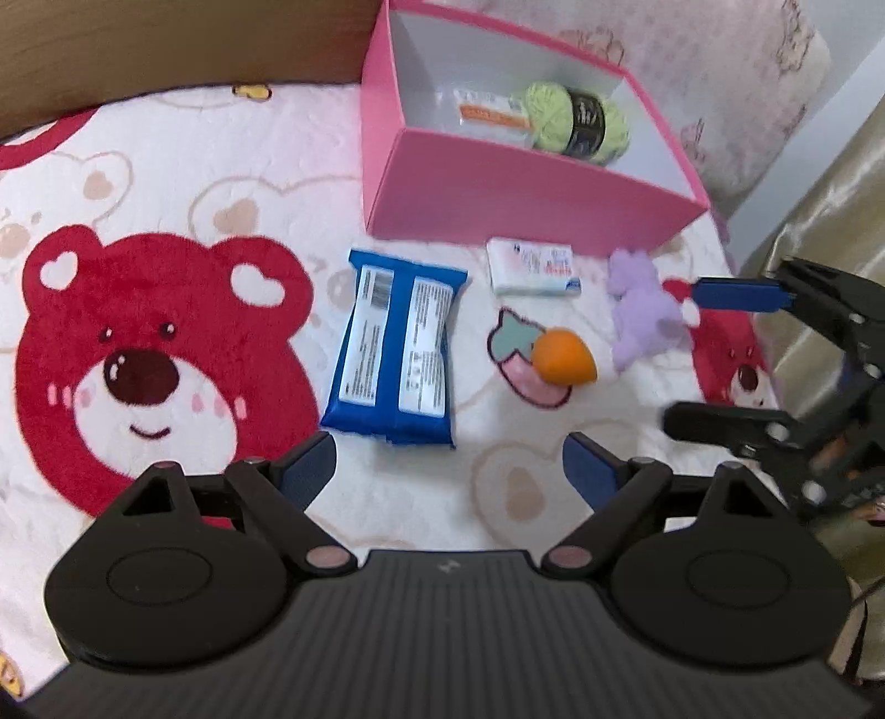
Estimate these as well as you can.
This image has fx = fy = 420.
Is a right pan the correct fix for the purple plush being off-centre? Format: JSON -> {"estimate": "yes"}
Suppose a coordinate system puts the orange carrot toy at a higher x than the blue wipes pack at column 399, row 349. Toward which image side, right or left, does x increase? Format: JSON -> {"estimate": "right"}
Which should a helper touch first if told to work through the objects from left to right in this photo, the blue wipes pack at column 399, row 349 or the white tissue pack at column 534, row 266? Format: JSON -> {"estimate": "the blue wipes pack"}
